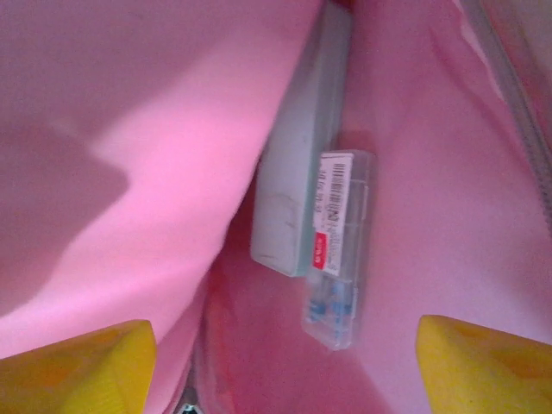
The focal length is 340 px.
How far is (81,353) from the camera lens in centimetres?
7.2

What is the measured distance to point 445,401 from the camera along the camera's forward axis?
0.079 metres

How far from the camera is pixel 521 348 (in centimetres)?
7.1

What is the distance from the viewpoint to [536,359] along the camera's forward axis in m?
0.069

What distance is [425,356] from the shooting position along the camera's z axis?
0.090 metres

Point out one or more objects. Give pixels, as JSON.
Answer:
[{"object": "mint pencil case", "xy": [297, 163]}]

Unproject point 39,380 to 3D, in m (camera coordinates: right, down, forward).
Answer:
(-0.048, 0.035, 0.069)

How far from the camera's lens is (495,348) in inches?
2.79

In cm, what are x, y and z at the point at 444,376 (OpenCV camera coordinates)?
(3.9, 3.9, 7.8)

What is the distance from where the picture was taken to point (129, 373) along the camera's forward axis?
0.081 m

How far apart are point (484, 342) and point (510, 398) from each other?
17mm

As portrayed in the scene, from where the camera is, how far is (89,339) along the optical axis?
0.260 ft
